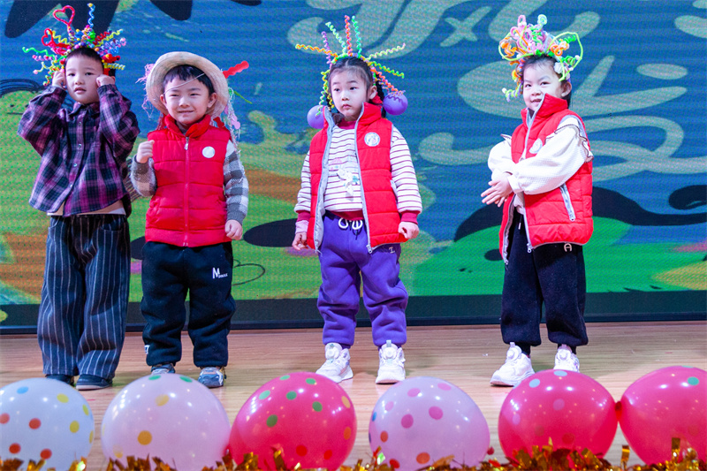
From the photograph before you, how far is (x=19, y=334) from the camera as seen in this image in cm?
348

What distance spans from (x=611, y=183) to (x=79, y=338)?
2.82 meters

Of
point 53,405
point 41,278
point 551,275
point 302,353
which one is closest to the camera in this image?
point 53,405

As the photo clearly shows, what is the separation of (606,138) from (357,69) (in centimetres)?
186

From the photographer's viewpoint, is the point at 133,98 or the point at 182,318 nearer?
the point at 182,318

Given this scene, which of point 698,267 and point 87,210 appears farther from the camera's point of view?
point 698,267

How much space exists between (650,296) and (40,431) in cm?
325

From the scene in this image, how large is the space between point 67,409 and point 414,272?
2.44 metres

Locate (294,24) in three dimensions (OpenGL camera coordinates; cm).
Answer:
(-33, 118, -354)

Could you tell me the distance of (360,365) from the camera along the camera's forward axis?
2586mm

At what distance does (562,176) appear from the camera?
215cm

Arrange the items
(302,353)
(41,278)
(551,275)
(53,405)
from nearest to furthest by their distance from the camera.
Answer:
(53,405) < (551,275) < (302,353) < (41,278)

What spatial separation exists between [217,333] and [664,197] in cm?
263

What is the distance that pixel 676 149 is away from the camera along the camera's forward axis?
3549 mm

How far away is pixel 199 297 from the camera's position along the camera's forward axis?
2.28 metres

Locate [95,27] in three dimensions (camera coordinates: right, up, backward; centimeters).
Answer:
(-146, 117, -357)

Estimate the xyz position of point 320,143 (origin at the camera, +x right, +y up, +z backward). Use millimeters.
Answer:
(-128, 354, -2434)

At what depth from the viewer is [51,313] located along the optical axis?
2.27 m

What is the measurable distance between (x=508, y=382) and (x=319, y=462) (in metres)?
1.06

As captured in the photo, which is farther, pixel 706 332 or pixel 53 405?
pixel 706 332

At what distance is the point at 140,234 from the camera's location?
356 centimetres

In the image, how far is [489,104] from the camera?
140 inches

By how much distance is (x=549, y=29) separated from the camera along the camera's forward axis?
11.6 feet
